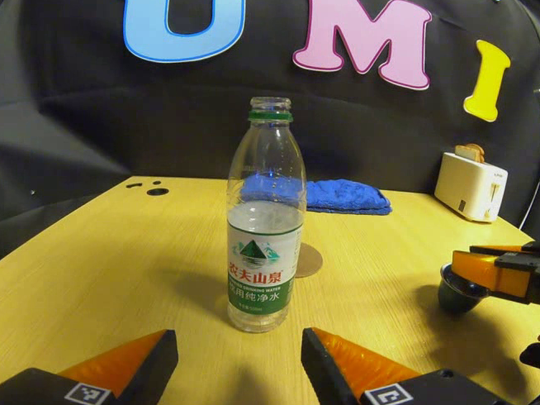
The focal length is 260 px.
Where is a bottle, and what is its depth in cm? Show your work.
Position in the image: (265, 178)
Edge pixels: (227, 214), (303, 214)
Size in the image = 303 - 227 = 76 px
Real size ≈ 5.6 cm
Depth = focal length · real size / size in the image = 260 · 5.6 / 76 = 19.2 cm
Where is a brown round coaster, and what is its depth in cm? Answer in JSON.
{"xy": [310, 261], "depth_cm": 35.9}
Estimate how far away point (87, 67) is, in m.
0.465
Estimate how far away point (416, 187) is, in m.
0.661
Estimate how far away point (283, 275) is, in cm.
21.2
